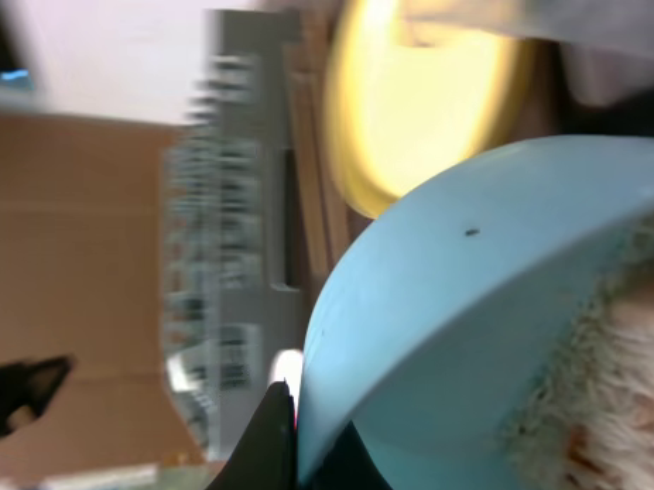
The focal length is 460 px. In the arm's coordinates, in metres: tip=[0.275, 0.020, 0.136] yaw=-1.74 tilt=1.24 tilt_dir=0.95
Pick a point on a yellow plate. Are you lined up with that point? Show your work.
Yellow plate: pixel (423, 85)
Spot straight below the gripper: (568, 382)
Gap right in the image: about -0.157 m
Gap up in the image: about 0.141 m
Image right, in the arm's axes = (cos(yaw), sin(yaw)) = (cos(-1.74), sin(-1.74)) = (-0.168, -0.986)
Image up, in the arm's axes = (-sin(yaw), cos(yaw)) = (0.986, -0.168)
Move = gap right * image right + gap up * image up = -0.157 * (-0.168, -0.986) + 0.141 * (0.986, -0.168) = (0.165, 0.131) m
Goal = tip + move = (0.275, 0.020) + (0.165, 0.131) = (0.440, 0.151) m
Distance to move = sqrt(0.165^2 + 0.131^2) = 0.211 m
Lined up (within 0.02 m)? 0.211 >= 0.02, so no
